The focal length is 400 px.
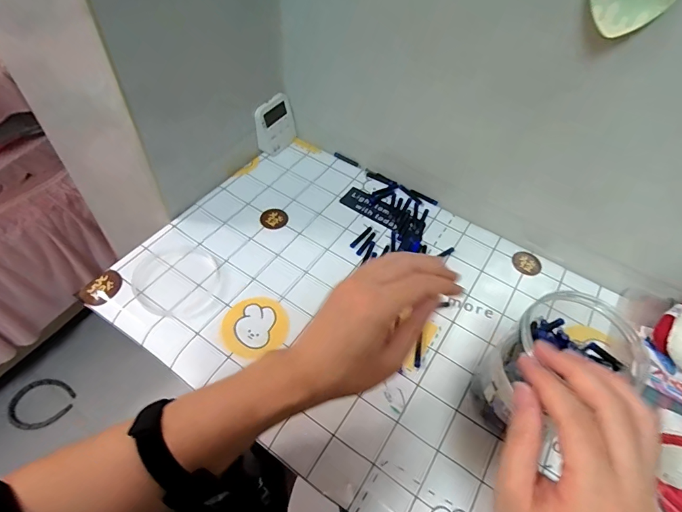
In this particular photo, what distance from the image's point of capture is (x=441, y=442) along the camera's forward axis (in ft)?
1.37

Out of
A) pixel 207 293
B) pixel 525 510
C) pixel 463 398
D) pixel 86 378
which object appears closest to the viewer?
pixel 525 510

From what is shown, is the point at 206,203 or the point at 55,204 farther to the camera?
the point at 55,204

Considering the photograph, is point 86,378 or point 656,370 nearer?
point 656,370

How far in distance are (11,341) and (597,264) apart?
1.22 meters

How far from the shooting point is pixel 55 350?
1225 mm

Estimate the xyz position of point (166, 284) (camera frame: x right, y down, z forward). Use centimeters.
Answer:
(-21.9, 3.6, 50.6)

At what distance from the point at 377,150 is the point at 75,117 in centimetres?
73.5

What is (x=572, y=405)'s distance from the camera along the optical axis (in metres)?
0.24

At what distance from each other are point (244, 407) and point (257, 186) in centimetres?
40.1

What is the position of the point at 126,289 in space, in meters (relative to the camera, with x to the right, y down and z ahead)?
(-0.262, 0.041, 0.493)

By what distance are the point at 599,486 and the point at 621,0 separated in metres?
0.39

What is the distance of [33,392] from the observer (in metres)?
1.09

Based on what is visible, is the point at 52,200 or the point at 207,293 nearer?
the point at 207,293

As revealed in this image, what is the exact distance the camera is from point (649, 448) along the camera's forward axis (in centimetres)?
23.3

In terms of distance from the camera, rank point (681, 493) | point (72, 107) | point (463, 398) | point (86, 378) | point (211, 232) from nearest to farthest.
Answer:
1. point (681, 493)
2. point (463, 398)
3. point (211, 232)
4. point (72, 107)
5. point (86, 378)

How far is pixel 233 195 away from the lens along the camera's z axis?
0.61 metres

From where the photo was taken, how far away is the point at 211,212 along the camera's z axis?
1.939ft

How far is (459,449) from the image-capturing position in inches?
16.29

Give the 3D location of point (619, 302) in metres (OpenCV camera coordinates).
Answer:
(0.378, 0.063, 0.547)

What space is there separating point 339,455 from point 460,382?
0.16m

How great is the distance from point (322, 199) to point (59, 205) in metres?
0.68

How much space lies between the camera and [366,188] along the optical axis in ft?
2.14
